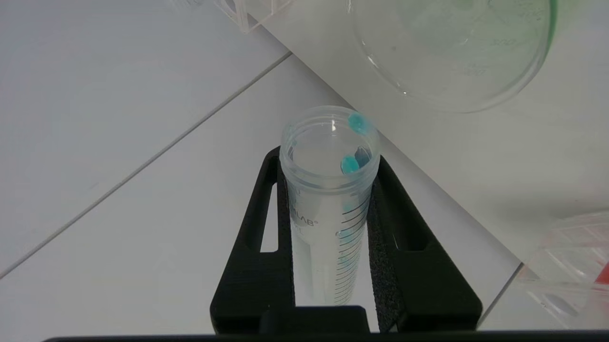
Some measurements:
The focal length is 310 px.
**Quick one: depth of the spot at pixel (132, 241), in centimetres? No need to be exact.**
33 cm

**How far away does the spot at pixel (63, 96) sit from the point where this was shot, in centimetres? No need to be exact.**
37 cm

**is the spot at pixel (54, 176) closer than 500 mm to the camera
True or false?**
true

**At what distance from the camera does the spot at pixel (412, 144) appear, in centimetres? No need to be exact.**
37 cm

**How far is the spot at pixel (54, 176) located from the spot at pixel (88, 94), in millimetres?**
107 mm

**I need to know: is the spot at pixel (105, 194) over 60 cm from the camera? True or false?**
false

